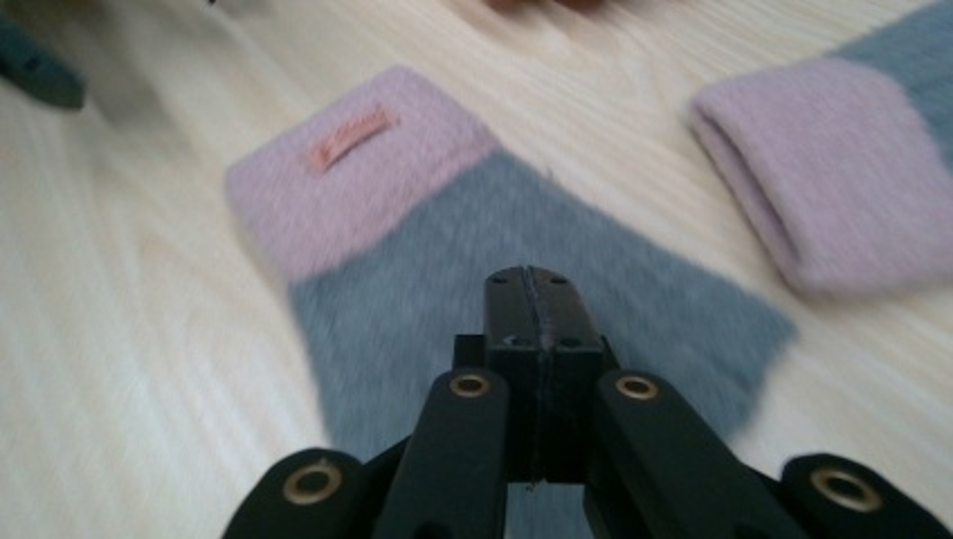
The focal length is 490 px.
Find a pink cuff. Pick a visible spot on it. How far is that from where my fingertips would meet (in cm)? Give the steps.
Where the fingertips would meet: at (514, 297), depth ≈ 11.2 cm
Pink cuff: at (371, 192), depth ≈ 16.2 cm
Ahead = object depth − fingertip depth = 16.2 − 11.2 = 5.0 cm
Right of the fingertips ≈ -4.3 cm
Down from the fingertips ≈ -3.2 cm
Straight-line distance = √(ahead² + right² + down²) = √(5.0² + (-4.3)² + (-3.2)²) = 7.3 cm
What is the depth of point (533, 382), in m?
0.07
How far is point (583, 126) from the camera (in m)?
0.17
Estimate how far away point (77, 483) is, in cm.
13.3
